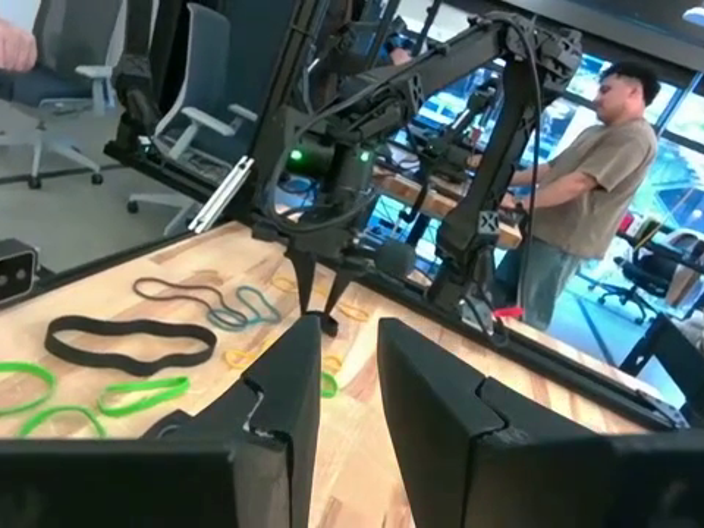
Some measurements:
depth at the spot at (x=5, y=131)	274 cm.
camera range to the spot at (x=420, y=357)	8 cm.
depth of the spot at (x=233, y=122)	248 cm.
